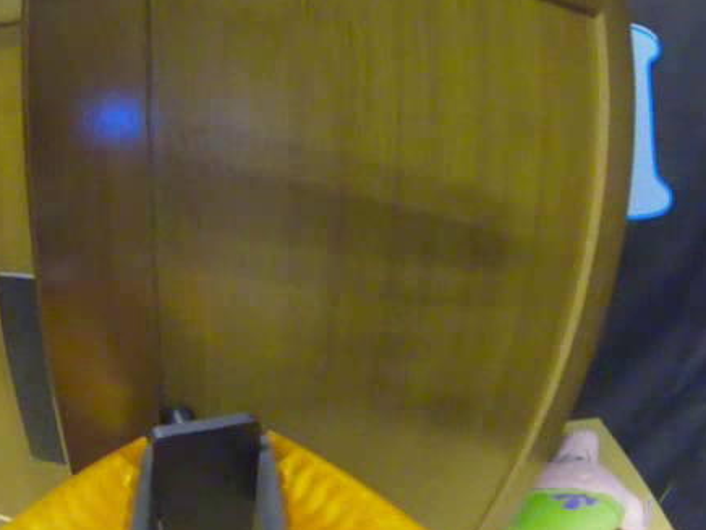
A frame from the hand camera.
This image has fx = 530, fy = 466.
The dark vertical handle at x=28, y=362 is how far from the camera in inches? 9.8 inches.
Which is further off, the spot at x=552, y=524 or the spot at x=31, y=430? The spot at x=552, y=524.
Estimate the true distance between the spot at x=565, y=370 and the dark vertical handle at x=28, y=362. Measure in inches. 12.6 inches.
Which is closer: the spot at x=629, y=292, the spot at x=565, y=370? The spot at x=565, y=370.
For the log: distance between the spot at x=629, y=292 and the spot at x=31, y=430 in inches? 32.5 inches.
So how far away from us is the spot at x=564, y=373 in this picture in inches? 11.9 inches.
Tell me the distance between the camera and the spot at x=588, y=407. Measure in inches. 33.4 inches.
